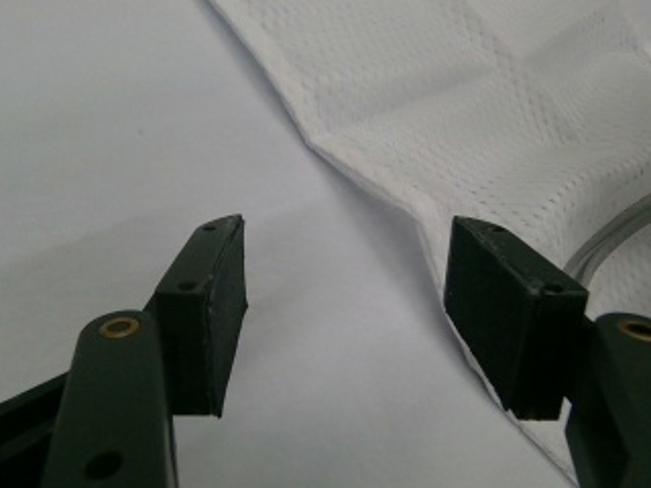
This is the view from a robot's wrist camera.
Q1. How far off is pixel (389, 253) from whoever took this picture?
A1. 17.1 cm.

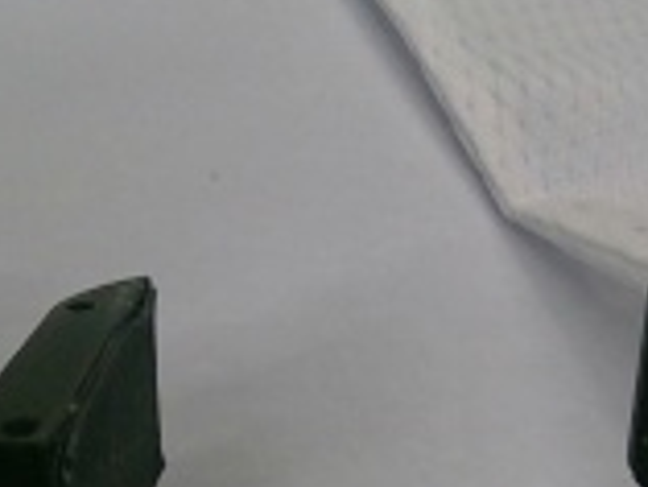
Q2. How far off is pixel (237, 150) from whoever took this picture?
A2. 17.0 cm.

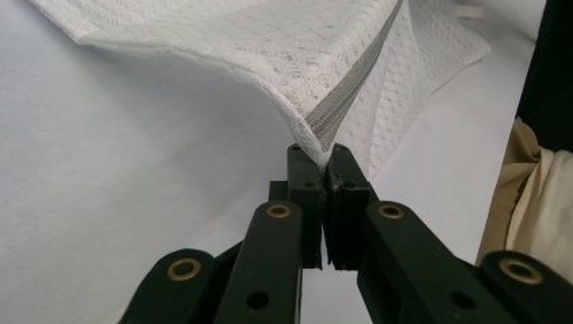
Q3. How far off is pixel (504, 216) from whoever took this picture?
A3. 21.2 cm.

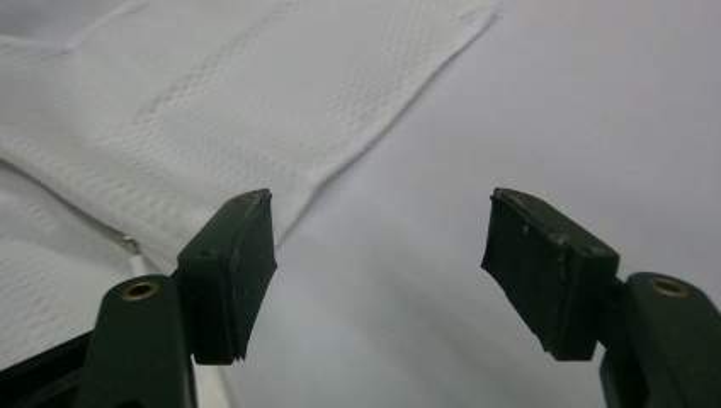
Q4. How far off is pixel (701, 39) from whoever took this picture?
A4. 20.3 cm.

